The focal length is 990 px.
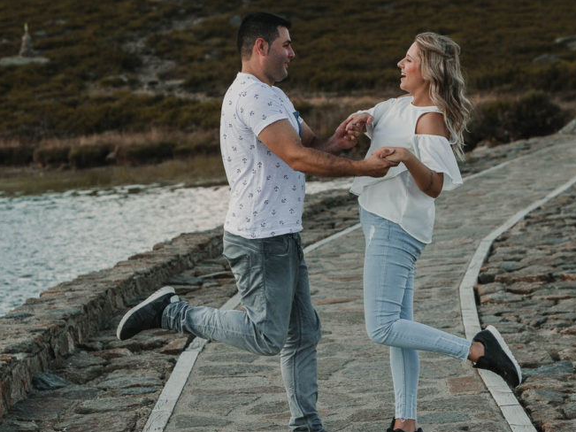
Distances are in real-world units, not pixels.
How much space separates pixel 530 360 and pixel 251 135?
3427 mm

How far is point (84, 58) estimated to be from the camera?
173 feet

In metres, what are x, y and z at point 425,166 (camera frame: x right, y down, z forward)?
(0.70, -0.25, 5.02)

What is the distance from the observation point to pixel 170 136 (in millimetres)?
33968

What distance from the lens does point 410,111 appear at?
519 centimetres

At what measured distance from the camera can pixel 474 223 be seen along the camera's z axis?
14101 mm

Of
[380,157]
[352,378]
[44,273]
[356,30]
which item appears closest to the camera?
[380,157]

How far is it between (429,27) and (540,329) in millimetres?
49545

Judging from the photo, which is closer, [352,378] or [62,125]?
[352,378]

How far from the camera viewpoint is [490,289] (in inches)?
387

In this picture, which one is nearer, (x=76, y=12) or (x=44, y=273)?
(x=44, y=273)

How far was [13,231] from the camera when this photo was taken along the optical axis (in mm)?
19043

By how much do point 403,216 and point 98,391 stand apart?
3.17m

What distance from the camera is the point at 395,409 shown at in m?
5.85

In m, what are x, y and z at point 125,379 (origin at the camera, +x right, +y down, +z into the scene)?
(-1.22, 1.23, 7.55)

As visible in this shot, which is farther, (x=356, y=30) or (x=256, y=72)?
(x=356, y=30)

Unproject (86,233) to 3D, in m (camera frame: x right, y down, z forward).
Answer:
(-3.69, 0.31, 18.37)

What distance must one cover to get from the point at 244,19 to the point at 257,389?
2.71 m

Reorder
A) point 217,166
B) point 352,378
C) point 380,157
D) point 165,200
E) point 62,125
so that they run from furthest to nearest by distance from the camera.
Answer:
point 62,125
point 217,166
point 165,200
point 352,378
point 380,157

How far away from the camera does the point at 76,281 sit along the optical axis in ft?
33.5

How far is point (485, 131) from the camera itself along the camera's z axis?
95.4 ft

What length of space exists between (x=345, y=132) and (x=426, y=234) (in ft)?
2.29

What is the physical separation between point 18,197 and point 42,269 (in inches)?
410
